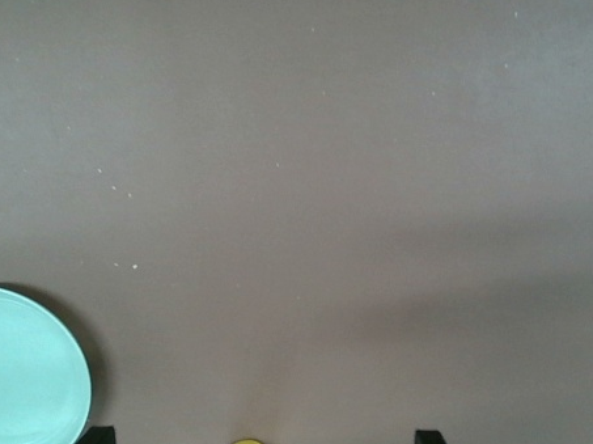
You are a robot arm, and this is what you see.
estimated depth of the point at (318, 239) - 19.4 in.
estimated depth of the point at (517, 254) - 19.8 in.
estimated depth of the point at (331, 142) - 19.1 in.
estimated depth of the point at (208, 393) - 20.0 in.
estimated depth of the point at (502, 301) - 20.0 in.
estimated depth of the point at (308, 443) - 20.4 in.
